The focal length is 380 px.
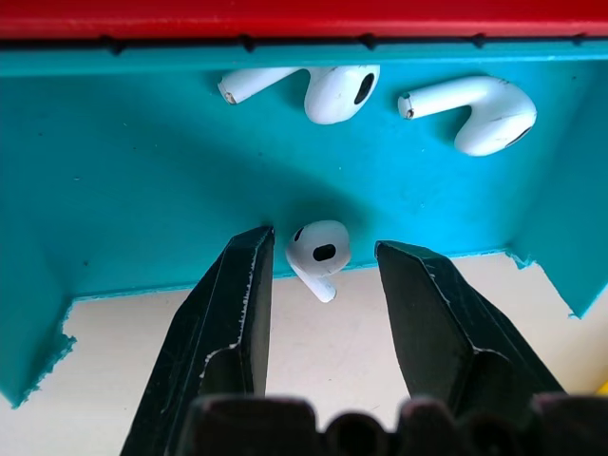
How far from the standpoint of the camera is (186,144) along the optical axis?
0.266 ft

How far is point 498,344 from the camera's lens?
0.061m

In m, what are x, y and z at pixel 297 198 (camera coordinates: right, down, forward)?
(0.000, -0.008, 0.097)

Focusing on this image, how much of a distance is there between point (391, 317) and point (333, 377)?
0.060 metres

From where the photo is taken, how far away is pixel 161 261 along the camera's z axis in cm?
9.9

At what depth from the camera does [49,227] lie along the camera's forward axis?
87 mm

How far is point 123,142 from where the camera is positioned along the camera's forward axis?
0.078 m

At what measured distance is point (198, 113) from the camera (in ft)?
0.255

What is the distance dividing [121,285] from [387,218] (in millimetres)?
75

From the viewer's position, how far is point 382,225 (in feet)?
0.351

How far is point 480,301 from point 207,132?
0.064m

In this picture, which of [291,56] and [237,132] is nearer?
[291,56]

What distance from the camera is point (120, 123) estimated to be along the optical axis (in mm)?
75

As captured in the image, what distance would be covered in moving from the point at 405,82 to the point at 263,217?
4.7cm

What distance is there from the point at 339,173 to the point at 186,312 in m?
0.050

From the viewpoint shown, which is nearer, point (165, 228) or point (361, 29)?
point (361, 29)

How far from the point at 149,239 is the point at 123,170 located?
20 millimetres

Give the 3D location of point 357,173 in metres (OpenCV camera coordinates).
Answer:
(0.015, -0.014, 0.095)

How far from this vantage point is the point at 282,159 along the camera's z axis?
0.088 metres

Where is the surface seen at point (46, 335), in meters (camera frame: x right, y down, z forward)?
(-0.063, 0.027, 0.092)
